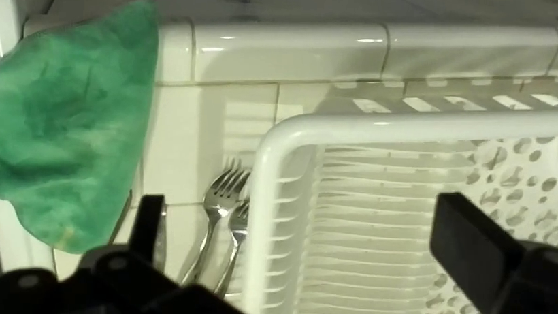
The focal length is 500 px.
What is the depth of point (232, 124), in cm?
41.4
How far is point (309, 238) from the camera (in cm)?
46.3
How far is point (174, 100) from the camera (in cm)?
39.4
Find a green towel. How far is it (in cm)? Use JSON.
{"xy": [58, 101], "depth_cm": 37.1}
